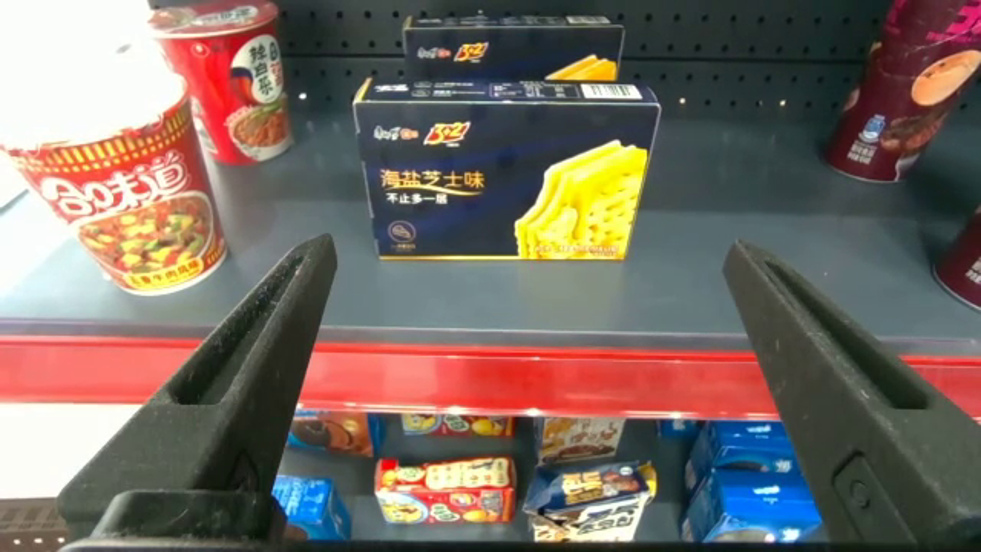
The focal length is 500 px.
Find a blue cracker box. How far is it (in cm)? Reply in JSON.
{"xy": [506, 161], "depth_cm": 27.6}
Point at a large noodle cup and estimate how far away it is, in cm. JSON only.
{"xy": [120, 183], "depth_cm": 24.2}
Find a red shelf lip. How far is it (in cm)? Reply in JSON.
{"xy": [59, 368], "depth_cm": 28.2}
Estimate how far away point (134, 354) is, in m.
0.28
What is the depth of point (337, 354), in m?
0.27
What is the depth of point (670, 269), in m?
0.31
